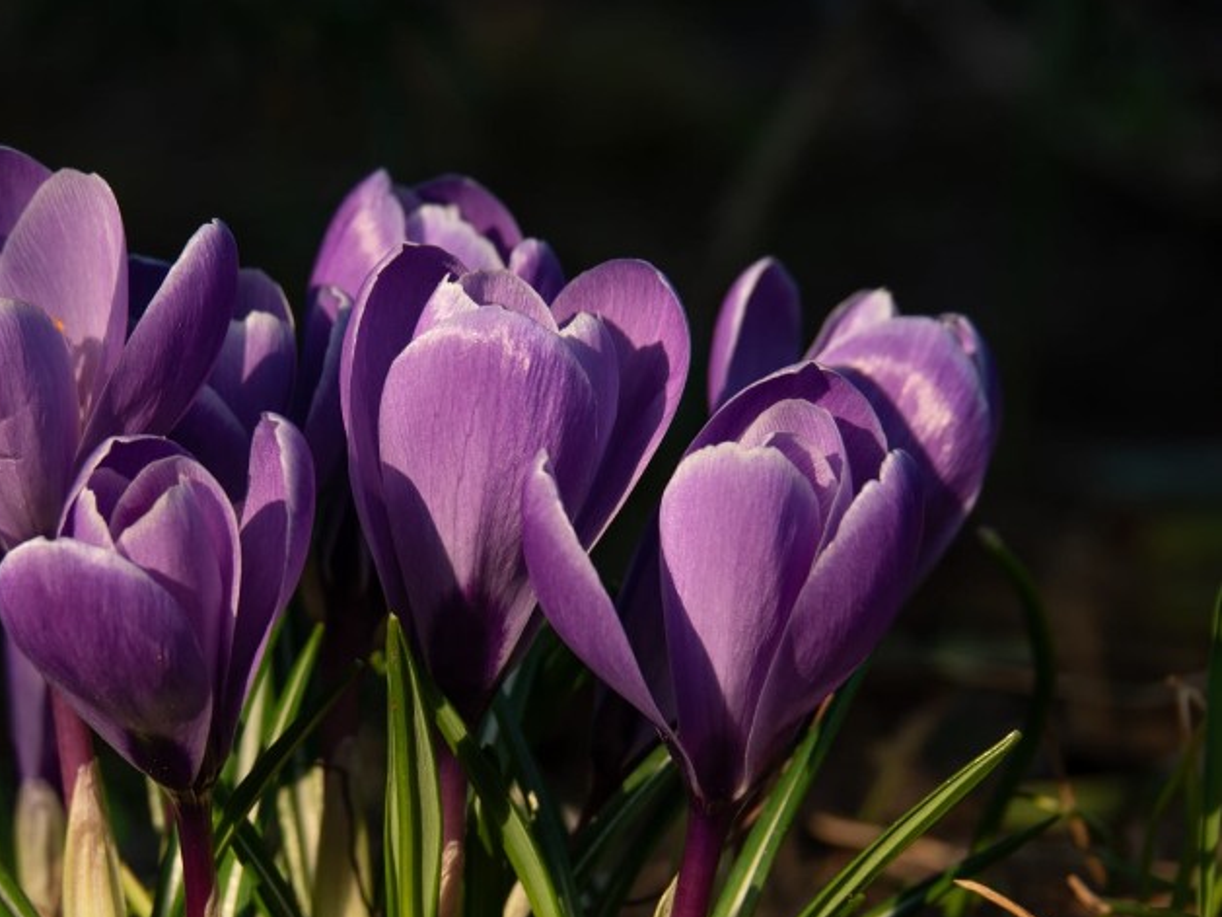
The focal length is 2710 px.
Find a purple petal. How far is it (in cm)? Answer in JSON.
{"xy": [475, 479], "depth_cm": 29.0}
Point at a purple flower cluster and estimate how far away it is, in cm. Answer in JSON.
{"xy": [409, 440], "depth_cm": 29.0}
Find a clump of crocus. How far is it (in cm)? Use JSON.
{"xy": [343, 536], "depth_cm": 32.9}
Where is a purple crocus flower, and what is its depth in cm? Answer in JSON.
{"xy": [746, 590], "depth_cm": 28.6}
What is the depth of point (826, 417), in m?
0.291
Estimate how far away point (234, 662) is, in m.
0.293
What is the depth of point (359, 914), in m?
0.340
